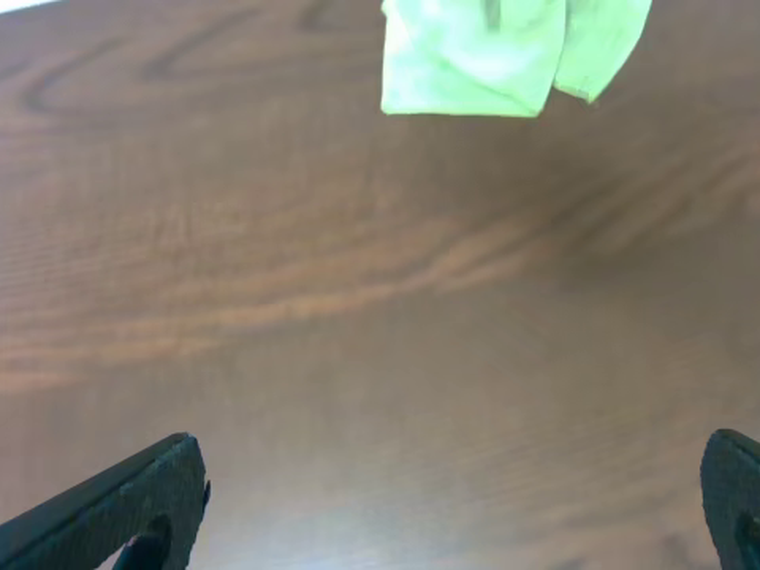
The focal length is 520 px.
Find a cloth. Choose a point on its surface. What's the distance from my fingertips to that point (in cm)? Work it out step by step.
Where the fingertips would meet: pixel (444, 471), depth ≈ 9.5 cm
Cloth: pixel (478, 54), depth ≈ 39.0 cm
Ahead = object depth − fingertip depth = 39.0 − 9.5 = 29.5 cm
Right of the fingertips ≈ 2.6 cm
Down from the fingertips ≈ -20.9 cm
Total distance = √(ahead² + right² + down²) = √(29.5² + 2.6² + (-20.9)²) = 36.2 cm
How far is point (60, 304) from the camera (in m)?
0.366
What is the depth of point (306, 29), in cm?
42.4
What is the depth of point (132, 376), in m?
0.348
